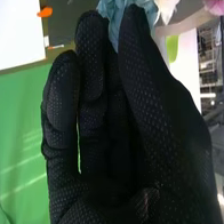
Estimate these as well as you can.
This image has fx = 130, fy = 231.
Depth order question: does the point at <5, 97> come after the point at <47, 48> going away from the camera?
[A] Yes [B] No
[A]
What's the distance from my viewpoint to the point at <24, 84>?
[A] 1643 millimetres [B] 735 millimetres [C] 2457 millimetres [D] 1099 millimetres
[D]
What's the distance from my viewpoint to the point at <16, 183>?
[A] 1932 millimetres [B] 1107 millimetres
[B]
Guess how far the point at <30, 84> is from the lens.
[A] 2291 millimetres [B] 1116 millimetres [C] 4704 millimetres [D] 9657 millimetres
[B]
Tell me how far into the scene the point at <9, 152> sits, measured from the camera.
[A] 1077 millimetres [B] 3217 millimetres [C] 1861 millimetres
[A]
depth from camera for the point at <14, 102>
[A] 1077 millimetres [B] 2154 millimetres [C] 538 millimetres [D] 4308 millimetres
[A]
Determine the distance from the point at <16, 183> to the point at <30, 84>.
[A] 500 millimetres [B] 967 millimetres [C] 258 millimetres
[A]
